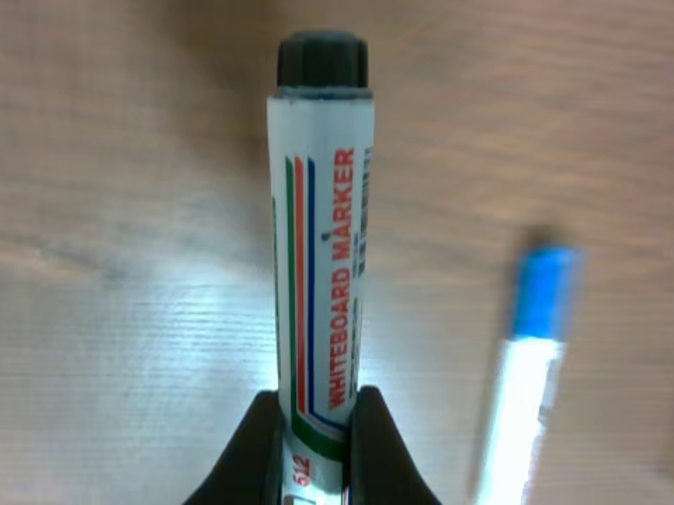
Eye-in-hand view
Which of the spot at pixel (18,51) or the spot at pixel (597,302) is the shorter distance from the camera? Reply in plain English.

The spot at pixel (18,51), I think.

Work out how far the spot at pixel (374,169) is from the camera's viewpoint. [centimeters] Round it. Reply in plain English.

Maybe 17 cm.

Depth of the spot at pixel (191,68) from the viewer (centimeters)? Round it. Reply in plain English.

Approximately 15 cm.

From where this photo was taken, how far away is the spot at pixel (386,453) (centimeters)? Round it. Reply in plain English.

I'd say 7 cm.

